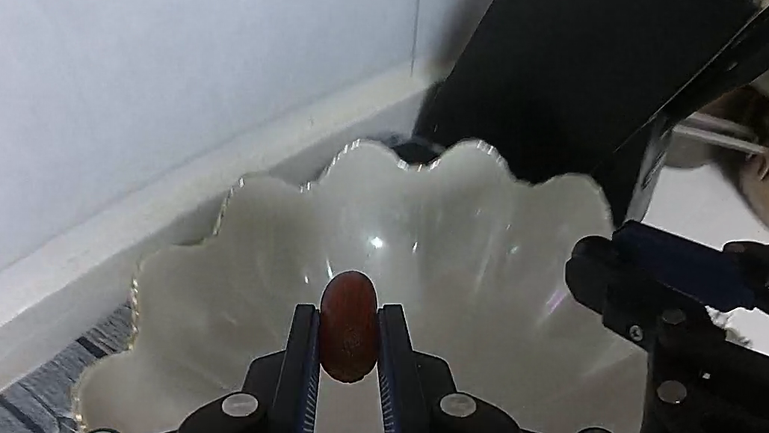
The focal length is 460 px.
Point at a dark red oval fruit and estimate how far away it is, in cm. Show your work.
Location: (350, 301)
Opposite edges: (349, 271), (349, 382)
Apparent span = 382 - 271 = 111 px
Real span ≈ 3.0 cm
Depth = focal length * real span / apparent span = 460 * 3.0 / 111 = 12.4 cm
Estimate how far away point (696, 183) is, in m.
0.327
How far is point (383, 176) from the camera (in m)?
0.239
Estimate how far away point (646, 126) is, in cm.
18.9
